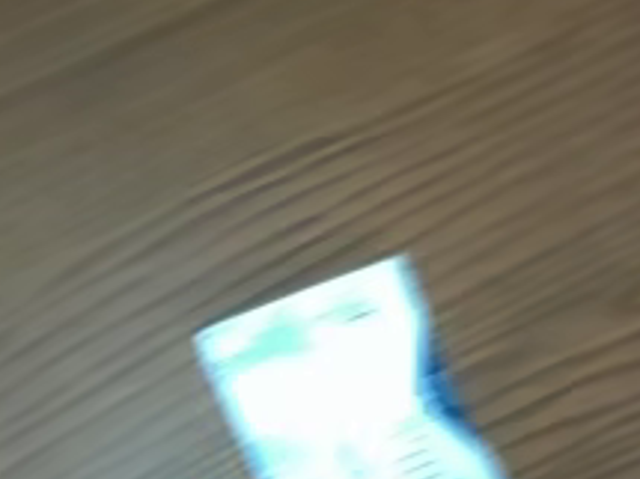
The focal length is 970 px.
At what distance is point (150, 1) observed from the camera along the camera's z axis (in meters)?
0.446

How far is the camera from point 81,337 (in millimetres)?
391

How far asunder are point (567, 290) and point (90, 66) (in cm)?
22.8

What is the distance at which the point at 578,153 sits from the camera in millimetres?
431

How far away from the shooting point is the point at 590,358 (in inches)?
15.79

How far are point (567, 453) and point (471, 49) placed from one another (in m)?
0.179

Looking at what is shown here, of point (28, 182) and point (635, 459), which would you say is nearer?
point (635, 459)

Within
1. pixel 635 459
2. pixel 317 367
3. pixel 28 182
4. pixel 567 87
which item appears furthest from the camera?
pixel 567 87

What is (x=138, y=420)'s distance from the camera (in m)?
0.381

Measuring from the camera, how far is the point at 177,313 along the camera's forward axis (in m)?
0.397

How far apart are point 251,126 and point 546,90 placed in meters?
0.129

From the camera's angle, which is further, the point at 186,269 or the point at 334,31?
the point at 334,31

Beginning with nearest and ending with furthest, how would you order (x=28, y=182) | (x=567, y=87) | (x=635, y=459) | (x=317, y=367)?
(x=317, y=367) → (x=635, y=459) → (x=28, y=182) → (x=567, y=87)

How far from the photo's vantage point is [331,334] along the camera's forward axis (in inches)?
14.23

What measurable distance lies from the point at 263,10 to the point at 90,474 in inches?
8.71

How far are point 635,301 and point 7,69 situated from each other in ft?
0.947

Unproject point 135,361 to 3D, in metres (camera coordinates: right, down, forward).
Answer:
(-0.076, 0.050, 0.389)

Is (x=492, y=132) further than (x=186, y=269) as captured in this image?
Yes

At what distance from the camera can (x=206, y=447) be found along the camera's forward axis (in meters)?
0.379

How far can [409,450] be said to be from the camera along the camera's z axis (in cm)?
35.0

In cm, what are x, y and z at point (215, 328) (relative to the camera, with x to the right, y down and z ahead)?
(-4.4, 3.7, 39.6)

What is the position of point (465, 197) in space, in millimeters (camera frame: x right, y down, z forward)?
(59, -17, 421)

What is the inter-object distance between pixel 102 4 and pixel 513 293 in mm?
225
